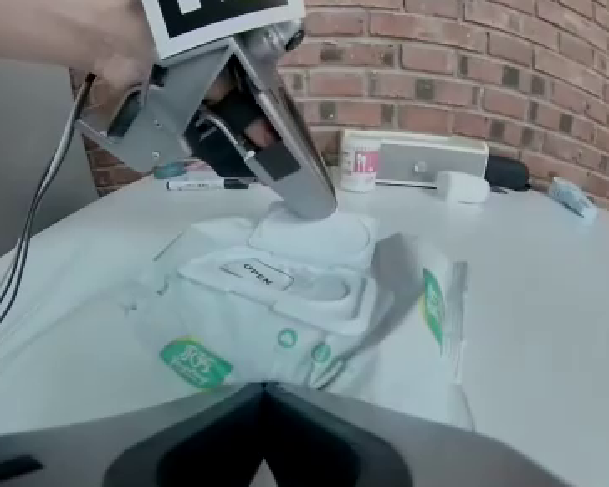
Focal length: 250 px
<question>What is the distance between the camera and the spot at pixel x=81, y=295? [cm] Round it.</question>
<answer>Looks like 16 cm.</answer>
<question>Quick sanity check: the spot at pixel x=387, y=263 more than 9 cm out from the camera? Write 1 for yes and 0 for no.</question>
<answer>1</answer>
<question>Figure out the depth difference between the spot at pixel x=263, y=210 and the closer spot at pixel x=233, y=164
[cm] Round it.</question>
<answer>It's 15 cm deeper.</answer>
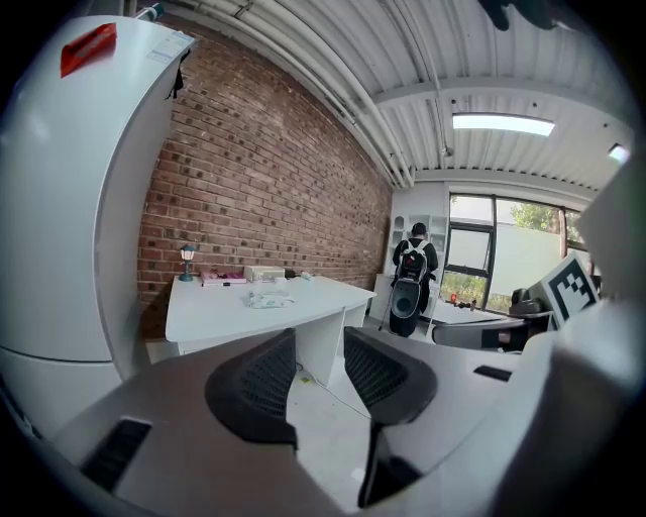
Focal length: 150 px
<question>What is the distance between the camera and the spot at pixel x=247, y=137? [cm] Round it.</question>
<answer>Looks like 80 cm.</answer>
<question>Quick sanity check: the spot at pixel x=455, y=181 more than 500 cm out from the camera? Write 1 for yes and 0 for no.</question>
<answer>0</answer>
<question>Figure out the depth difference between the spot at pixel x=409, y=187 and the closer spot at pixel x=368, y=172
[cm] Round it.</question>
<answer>It's 62 cm deeper.</answer>
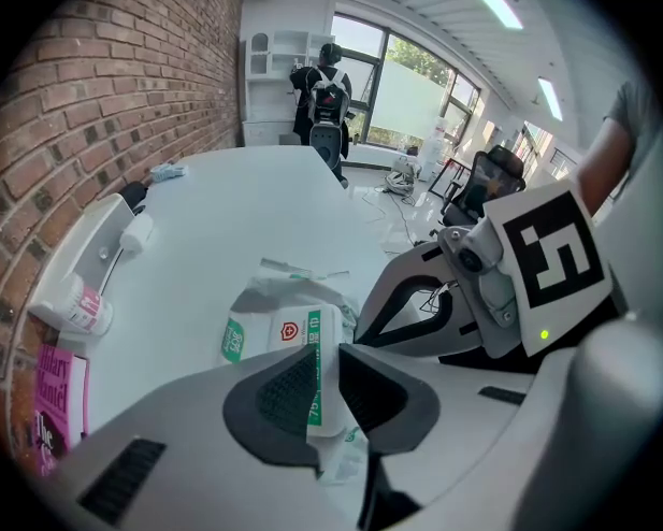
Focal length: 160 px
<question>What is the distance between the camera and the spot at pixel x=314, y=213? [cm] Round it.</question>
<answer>Looks like 29 cm.</answer>
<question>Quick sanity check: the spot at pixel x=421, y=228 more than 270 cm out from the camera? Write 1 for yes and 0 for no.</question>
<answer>0</answer>
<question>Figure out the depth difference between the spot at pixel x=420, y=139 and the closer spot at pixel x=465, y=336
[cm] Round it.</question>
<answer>It's 258 cm deeper.</answer>
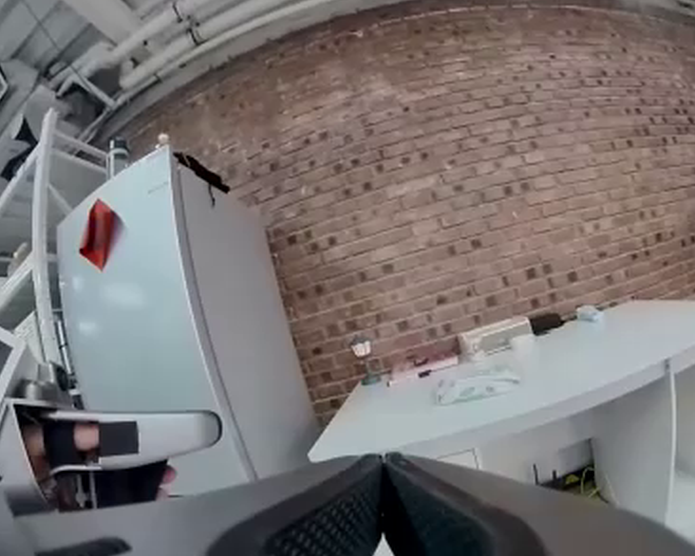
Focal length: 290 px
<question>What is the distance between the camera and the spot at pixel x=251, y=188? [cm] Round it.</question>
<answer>Looks like 127 cm.</answer>
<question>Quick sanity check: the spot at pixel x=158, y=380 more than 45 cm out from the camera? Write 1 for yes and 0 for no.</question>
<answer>1</answer>
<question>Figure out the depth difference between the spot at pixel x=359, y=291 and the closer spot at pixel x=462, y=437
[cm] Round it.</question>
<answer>It's 69 cm deeper.</answer>
